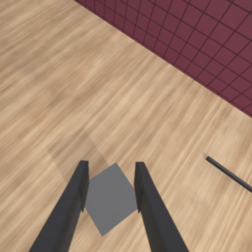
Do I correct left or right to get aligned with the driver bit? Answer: Right.
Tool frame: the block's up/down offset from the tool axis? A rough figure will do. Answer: Down by 6 cm.
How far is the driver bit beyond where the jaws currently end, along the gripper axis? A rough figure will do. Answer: 11 cm.
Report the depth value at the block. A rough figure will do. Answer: 17 cm.
